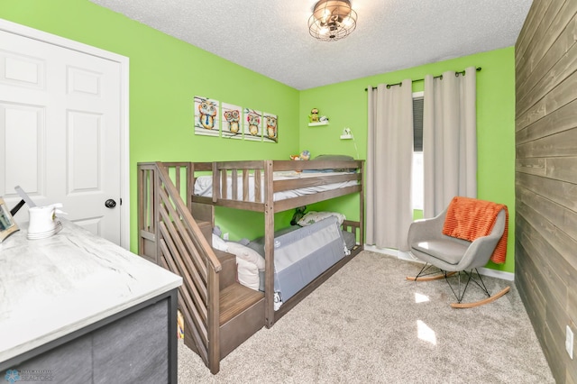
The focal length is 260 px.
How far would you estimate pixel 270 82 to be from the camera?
11.8 feet

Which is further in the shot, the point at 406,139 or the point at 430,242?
the point at 406,139

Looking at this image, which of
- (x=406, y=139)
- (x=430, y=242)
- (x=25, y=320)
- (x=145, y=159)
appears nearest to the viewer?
(x=25, y=320)

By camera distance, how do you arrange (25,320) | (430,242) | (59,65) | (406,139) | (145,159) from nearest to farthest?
(25,320) → (59,65) → (145,159) → (430,242) → (406,139)

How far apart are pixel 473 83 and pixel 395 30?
116 centimetres

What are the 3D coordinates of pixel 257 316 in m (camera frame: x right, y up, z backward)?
(-0.23, -0.91, -1.88)

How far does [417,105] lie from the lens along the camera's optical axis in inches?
126

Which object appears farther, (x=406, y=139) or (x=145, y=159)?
(x=406, y=139)

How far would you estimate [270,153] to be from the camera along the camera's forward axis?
3.69m

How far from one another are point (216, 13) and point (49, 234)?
193 cm

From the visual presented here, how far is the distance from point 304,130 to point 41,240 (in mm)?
3527

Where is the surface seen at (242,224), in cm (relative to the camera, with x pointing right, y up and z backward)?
(-57, -41, -322)

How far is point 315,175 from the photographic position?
105 inches

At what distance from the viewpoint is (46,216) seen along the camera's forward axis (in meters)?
1.22

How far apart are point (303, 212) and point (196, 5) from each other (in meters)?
2.86

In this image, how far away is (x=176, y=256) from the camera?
1.80 m

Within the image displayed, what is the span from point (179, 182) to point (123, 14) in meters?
1.43

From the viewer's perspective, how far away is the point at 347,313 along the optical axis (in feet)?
6.97

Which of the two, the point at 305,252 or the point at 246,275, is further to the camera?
the point at 305,252

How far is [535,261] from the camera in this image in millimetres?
1873

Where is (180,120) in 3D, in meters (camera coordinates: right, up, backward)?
(-1.06, 0.71, -2.55)

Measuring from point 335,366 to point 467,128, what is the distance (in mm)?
2700

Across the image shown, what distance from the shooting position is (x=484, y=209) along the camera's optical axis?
8.21 ft
